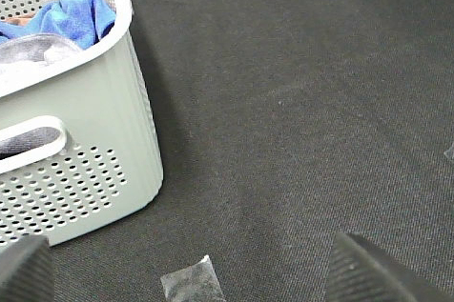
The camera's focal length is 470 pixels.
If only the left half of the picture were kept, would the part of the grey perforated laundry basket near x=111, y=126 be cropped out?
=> No
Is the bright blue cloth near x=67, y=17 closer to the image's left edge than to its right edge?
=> Yes
